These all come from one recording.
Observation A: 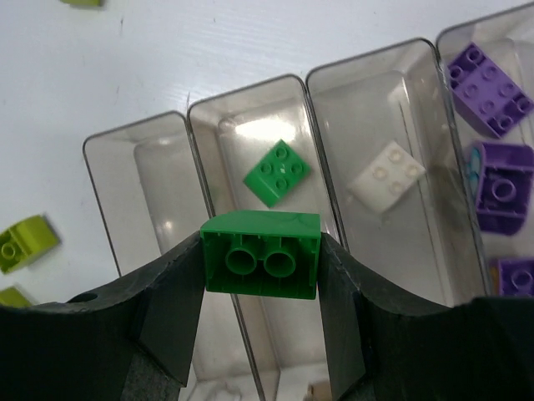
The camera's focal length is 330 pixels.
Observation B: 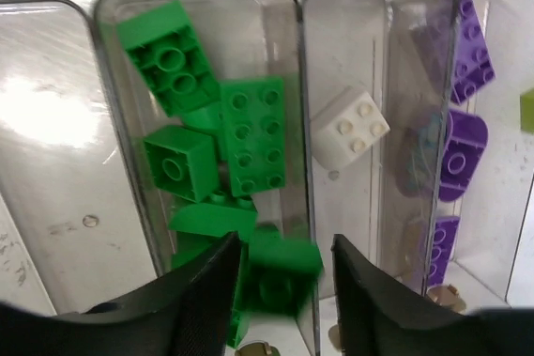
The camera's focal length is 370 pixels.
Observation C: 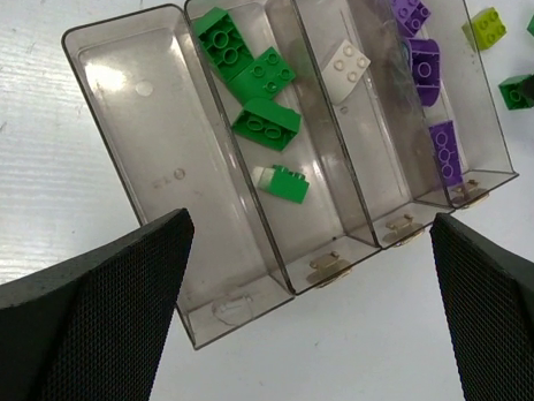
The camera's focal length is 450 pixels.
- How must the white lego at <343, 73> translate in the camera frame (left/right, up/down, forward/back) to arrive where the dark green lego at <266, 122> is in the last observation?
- 6.3 cm to the left; 4.6 cm down; 3.0 cm back
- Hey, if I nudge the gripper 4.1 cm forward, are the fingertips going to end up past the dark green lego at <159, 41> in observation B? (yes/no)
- no
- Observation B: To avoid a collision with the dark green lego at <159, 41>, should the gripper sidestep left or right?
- right
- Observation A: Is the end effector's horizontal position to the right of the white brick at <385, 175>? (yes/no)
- no
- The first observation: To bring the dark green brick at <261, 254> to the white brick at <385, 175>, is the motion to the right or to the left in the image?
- right
